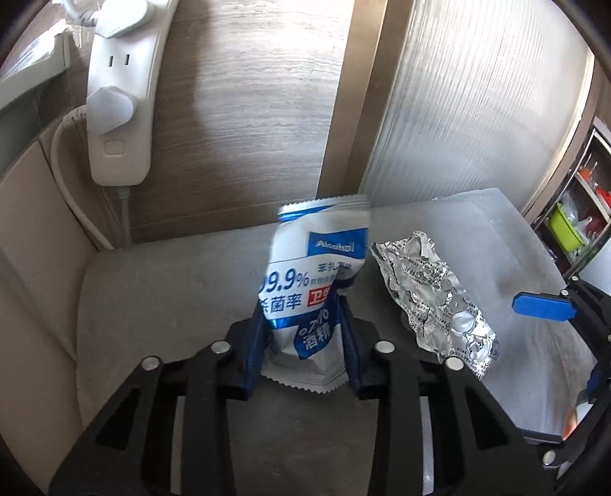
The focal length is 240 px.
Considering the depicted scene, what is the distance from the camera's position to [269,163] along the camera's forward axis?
0.212m

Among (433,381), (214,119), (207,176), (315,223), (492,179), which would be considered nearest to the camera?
(433,381)

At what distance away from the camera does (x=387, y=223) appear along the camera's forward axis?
0.177 m

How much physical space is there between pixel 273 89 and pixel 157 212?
6.14 inches

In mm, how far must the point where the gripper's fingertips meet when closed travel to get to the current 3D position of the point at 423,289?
82

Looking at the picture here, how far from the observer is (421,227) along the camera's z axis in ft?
0.591

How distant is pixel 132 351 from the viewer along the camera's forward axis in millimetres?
94

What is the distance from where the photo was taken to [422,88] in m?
0.177

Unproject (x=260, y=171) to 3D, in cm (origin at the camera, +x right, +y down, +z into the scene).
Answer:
(-4.0, -7.3, 21.5)

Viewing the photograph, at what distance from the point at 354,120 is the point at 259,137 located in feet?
0.277

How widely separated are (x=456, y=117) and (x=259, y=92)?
9.50 inches

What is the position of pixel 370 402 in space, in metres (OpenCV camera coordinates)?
(0.035, 0.077, 0.096)

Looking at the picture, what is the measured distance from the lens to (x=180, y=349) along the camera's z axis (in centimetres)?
10.2

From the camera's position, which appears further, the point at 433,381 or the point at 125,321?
the point at 125,321

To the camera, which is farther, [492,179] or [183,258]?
[492,179]

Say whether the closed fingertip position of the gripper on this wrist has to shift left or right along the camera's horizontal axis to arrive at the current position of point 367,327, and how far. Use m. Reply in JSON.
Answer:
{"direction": "right", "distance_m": 0.027}

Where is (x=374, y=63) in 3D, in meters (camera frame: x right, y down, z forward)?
(0.046, -0.118, 0.111)

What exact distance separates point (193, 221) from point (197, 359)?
0.187 m

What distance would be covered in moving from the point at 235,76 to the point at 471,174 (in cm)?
38.6

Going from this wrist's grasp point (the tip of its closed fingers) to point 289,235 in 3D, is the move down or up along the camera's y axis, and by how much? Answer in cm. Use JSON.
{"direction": "up", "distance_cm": 4.0}

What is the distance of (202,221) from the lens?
0.759 feet

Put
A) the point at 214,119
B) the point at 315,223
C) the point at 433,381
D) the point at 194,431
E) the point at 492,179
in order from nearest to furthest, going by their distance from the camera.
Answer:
1. the point at 194,431
2. the point at 433,381
3. the point at 315,223
4. the point at 214,119
5. the point at 492,179

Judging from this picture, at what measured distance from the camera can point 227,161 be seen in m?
0.194

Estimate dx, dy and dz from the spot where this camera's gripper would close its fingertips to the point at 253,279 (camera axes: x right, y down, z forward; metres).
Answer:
(-0.028, -0.017, 0.003)

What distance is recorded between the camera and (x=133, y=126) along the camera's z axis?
0.367ft

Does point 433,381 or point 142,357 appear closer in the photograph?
point 433,381

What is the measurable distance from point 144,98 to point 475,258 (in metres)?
0.282
